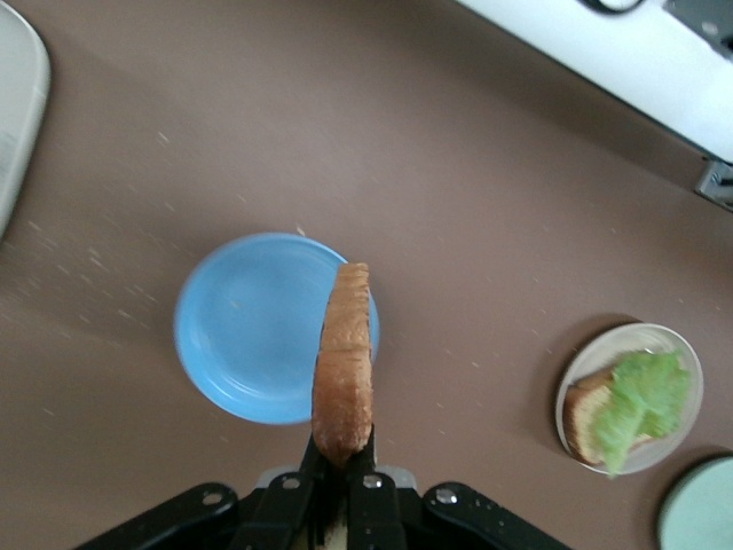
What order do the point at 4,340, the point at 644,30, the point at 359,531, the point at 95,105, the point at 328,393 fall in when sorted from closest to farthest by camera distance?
1. the point at 359,531
2. the point at 328,393
3. the point at 95,105
4. the point at 4,340
5. the point at 644,30

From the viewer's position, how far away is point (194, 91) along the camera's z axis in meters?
0.412

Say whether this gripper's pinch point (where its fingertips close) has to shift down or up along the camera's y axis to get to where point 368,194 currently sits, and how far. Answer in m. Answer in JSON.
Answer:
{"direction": "up", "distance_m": 0.151}

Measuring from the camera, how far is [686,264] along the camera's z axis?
543mm

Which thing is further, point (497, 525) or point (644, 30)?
point (644, 30)

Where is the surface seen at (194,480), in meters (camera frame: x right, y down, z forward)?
(-0.196, 0.223, 0.490)

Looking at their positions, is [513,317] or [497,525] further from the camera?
[513,317]

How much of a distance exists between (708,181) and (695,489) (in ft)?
1.373

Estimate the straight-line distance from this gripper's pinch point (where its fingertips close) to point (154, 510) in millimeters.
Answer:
73

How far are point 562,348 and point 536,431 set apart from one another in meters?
0.111

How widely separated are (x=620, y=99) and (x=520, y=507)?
510mm

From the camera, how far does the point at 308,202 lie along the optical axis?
17.76 inches

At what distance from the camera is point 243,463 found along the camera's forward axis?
1.629 ft

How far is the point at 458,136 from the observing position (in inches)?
18.27

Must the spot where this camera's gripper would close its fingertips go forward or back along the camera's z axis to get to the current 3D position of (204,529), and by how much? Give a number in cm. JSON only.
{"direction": "back", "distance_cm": 6.2}

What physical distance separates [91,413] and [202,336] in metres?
0.144

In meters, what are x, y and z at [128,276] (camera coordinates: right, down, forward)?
(-0.238, -0.003, 0.435)

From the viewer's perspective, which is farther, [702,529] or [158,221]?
[702,529]

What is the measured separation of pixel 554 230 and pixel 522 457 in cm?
28.7

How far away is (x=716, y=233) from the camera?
0.541m

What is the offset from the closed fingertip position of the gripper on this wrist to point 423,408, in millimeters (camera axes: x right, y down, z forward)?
(73, 89, 357)

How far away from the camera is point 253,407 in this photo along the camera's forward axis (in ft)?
1.528

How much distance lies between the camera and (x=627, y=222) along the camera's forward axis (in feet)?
1.699

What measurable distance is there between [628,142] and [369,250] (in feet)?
1.046

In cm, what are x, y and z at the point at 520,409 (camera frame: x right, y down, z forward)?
(18.5, 16.0, 54.5)

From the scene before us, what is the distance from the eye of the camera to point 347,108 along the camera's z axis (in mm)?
439

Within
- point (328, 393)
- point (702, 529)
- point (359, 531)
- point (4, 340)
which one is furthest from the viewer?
point (702, 529)
